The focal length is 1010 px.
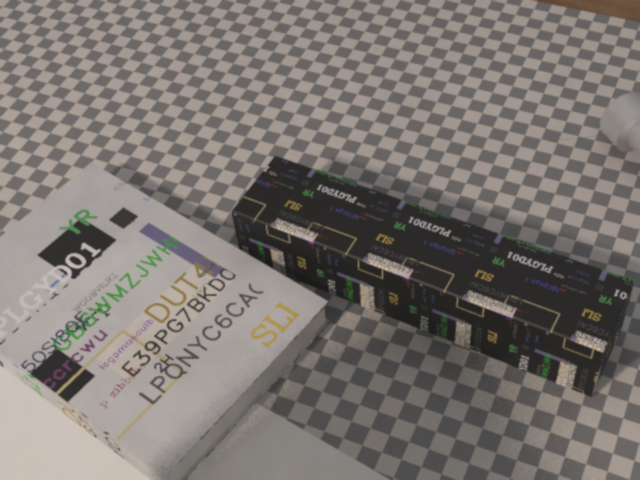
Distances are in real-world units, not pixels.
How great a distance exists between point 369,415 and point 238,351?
0.072 m

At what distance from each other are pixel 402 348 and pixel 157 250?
0.142 metres

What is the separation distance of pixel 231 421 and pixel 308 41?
11.58 inches

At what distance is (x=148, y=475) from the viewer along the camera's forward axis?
47.3 cm

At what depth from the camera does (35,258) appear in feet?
1.793

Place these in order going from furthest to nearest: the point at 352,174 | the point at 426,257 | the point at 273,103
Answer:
the point at 273,103, the point at 352,174, the point at 426,257

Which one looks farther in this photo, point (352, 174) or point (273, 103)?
point (273, 103)

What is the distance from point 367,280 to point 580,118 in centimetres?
19.3

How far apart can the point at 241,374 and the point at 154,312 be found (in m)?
0.061

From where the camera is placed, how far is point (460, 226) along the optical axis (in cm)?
51.1

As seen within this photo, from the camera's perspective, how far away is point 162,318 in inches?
20.24

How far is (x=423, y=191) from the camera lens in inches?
22.98

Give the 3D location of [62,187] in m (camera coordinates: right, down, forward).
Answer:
(-0.148, -0.030, 0.580)

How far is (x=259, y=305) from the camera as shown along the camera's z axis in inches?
20.28

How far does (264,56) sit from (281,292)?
0.215m

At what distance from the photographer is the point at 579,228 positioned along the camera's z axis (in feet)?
1.829

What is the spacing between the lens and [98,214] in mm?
564

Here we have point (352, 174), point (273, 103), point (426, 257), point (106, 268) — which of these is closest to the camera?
point (426, 257)

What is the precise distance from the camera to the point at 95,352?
1.652ft

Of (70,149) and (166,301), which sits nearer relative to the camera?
(166,301)

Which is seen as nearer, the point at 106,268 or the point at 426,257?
the point at 426,257

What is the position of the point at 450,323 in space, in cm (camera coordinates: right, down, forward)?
(6.5, 4.2, 50.3)

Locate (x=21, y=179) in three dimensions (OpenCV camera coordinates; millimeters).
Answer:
(-182, -37, 614)
